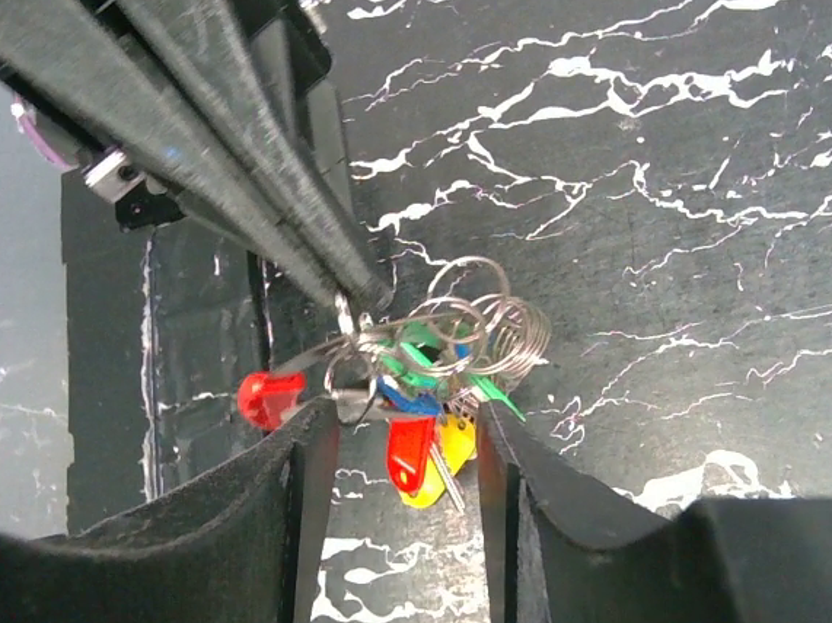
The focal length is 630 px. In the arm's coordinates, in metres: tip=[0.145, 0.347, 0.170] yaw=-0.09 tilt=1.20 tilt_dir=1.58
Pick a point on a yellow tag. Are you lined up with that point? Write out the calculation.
Yellow tag: pixel (455, 433)
Spot straight below the gripper: (497, 472)
Error right in the picture ≈ -0.014 m
Error up in the picture ≈ 0.015 m
Picture right, in the arm's axes = (cos(yaw), sin(yaw)) = (cos(-0.09), sin(-0.09)) = (0.996, -0.090)
Picture up, in the arm's axes = (-sin(yaw), cos(yaw)) = (0.090, 0.996)
Move = error right × picture right + error up × picture up = -0.014 × (0.996, -0.090) + 0.015 × (0.090, 0.996) = (-0.013, 0.016) m
Goal = tip + move = (0.145, 0.347) + (-0.013, 0.016) = (0.132, 0.363) m
Length of the move = √((-0.013)² + 0.016²) = 0.021 m
Lined up (within 0.02 m)? 0.021 ≥ 0.02, so no
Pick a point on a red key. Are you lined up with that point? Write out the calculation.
Red key: pixel (407, 467)
Spot straight below the gripper: (497, 472)
Error right in the picture ≈ -0.031 m
Error up in the picture ≈ -0.002 m
Picture right, in the arm's axes = (cos(yaw), sin(yaw)) = (cos(-0.09), sin(-0.09)) = (0.996, -0.090)
Picture up, in the arm's axes = (-sin(yaw), cos(yaw)) = (0.090, 0.996)
Move = error right × picture right + error up × picture up = -0.031 × (0.996, -0.090) + (-0.002) × (0.090, 0.996) = (-0.031, 0.001) m
Goal = tip + move = (0.145, 0.347) + (-0.031, 0.001) = (0.114, 0.348) m
Length of the move = √((-0.031)² + 0.001²) = 0.031 m
Lined up (within 0.02 m)? 0.031 ≥ 0.02, so no
